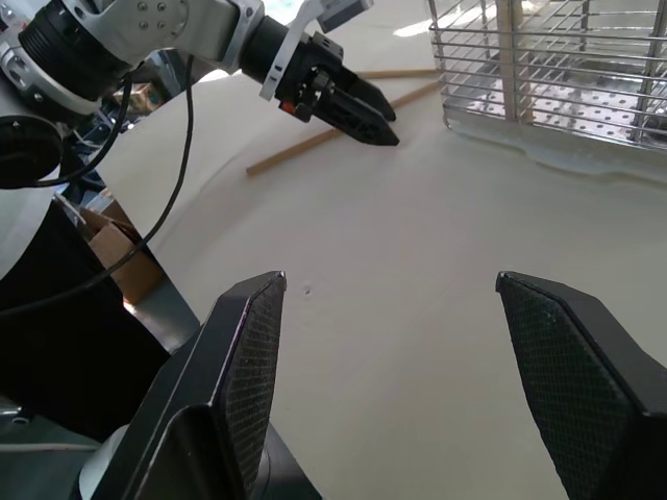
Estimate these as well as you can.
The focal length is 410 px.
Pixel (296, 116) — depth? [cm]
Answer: around 36.2 centimetres
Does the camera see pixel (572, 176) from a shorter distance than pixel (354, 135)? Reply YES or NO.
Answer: YES
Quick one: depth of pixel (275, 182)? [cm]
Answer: around 38.6 centimetres
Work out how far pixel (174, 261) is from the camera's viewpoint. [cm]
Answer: around 36.7 centimetres
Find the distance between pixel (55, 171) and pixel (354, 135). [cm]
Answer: around 26.6 centimetres
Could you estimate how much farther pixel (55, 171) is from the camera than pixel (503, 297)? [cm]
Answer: around 25.7 centimetres
